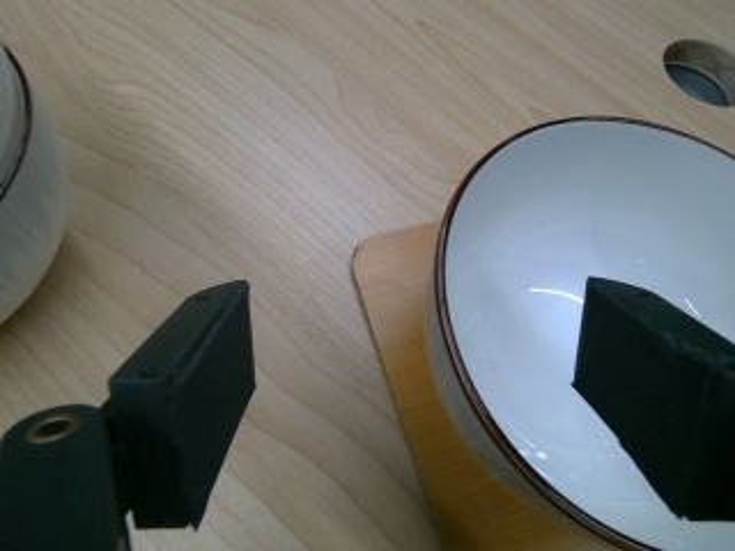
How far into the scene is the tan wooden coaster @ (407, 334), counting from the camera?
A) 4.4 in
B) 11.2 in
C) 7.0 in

C

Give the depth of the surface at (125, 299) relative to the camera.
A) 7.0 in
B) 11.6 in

A

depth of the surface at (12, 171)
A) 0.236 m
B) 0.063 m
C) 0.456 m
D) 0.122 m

D

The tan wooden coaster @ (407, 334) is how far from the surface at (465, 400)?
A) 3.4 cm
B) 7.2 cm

B

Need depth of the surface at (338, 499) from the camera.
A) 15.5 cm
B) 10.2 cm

A

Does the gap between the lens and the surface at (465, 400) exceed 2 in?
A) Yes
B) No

A

